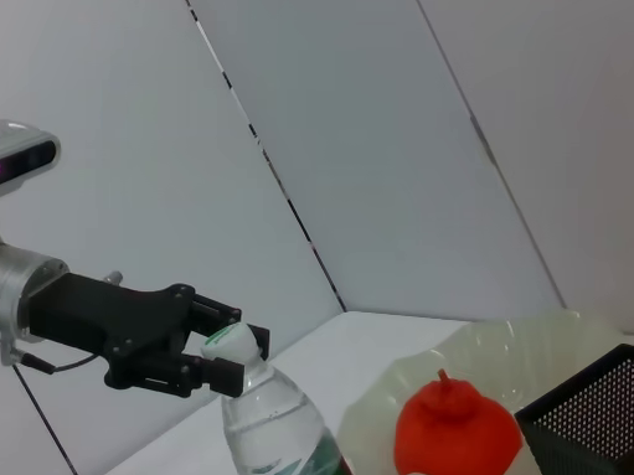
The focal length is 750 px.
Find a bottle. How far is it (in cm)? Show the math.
Pixel: (279, 439)
Endpoints: (227, 439), (308, 398)
Span in pixels = sqrt((308 - 227)**2 + (439 - 398)**2) = 91 px
True span ~ 5.2 cm
Distance from the camera = focal length * true span / span in pixels = 750 * 5.2 / 91 = 42.9 cm
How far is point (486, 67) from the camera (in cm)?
60.6
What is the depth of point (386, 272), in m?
0.899
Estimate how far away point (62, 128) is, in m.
0.913
